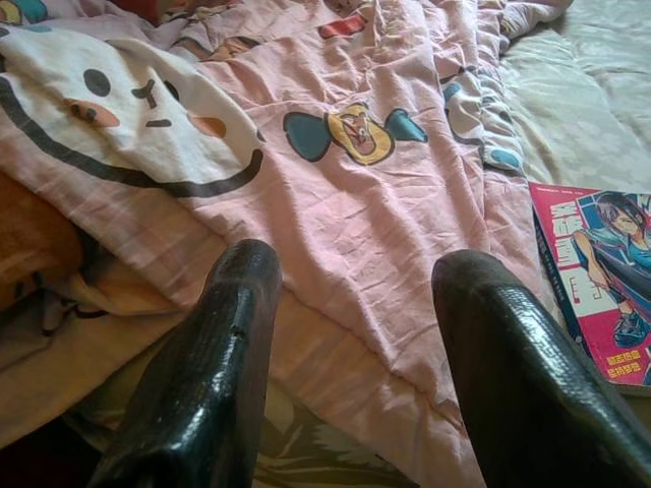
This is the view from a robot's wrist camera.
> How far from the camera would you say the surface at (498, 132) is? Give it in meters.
About 0.431 meters
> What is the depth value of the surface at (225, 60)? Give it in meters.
About 0.428 meters
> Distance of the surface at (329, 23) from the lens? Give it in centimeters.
About 49.5 centimeters
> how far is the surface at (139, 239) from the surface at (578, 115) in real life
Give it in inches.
About 21.5 inches
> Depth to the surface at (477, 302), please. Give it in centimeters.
About 7.4 centimeters
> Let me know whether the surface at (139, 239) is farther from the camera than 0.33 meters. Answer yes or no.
No
